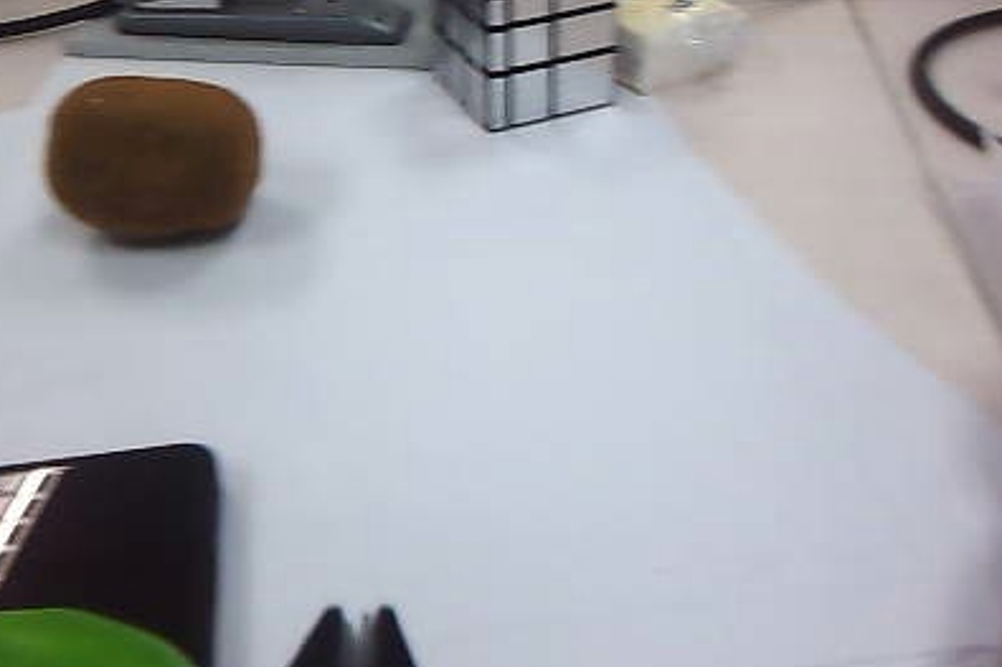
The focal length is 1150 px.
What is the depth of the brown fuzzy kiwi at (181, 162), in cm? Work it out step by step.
Real size ≈ 6.9 cm
Edge pixels: (44, 162), (260, 162)
Size in pixels = 260 − 44 = 216 px
Distance = focal length × real size ÷ size in pixels = 1150 × 6.9 ÷ 216 = 36.7 cm
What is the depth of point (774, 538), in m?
0.278
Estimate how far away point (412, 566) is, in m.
0.274
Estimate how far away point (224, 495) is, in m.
0.295
